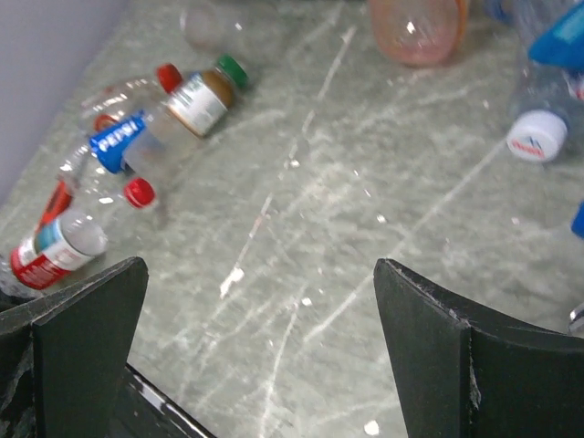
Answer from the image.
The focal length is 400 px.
The distance from the camera to the spot at pixel column 401, row 385 comes out to one hundred twenty-one millimetres.
The scene depth at the spot at pixel column 435, row 262 is three hundred seven millimetres.
The spot at pixel column 350, row 371 has a depth from the camera of three hundred two millimetres.
Looking through the camera, the spot at pixel column 161, row 351 is about three hundred eighty-five millimetres away.
The spot at pixel column 172, row 313 appears at a camera distance of three hundred ninety-seven millimetres.
